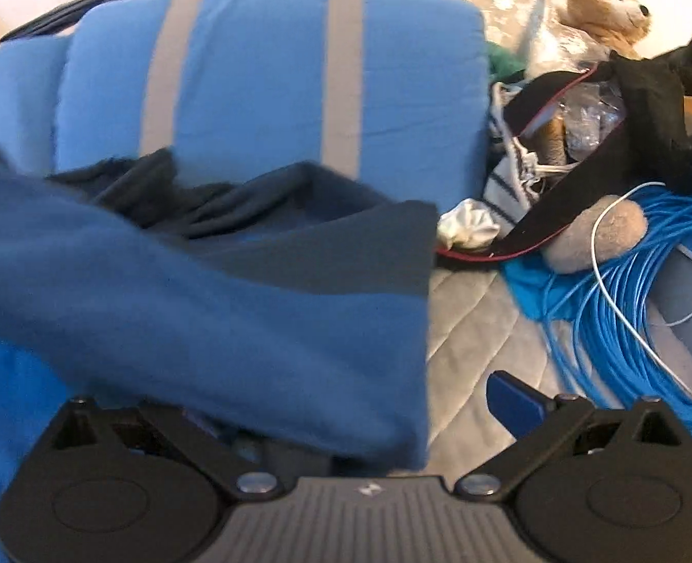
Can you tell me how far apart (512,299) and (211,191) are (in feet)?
1.125

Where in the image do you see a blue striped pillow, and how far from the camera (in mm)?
[267, 88], 388 mm

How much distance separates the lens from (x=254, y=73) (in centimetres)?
38.0

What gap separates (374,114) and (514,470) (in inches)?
16.34

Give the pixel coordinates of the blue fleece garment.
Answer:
(190, 304)

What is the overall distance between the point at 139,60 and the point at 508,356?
0.529 meters

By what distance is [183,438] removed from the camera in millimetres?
72

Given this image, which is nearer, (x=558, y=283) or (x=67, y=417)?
(x=67, y=417)

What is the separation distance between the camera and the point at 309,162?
383mm

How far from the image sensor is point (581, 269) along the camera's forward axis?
354 millimetres

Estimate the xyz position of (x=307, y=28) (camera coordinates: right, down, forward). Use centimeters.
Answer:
(-4.8, -29.2, 37.1)

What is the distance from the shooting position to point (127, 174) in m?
0.334

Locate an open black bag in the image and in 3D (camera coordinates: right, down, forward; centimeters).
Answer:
(627, 139), at (32.6, -16.8, 33.5)

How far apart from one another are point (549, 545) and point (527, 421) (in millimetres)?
62

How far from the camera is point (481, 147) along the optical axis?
440mm

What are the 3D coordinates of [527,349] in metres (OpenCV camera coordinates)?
(0.158, 0.060, 0.305)

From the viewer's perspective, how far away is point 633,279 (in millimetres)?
318

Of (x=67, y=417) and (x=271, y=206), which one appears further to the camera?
(x=271, y=206)

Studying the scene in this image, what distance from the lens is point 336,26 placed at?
37.5 cm

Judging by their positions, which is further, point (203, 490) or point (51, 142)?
point (51, 142)
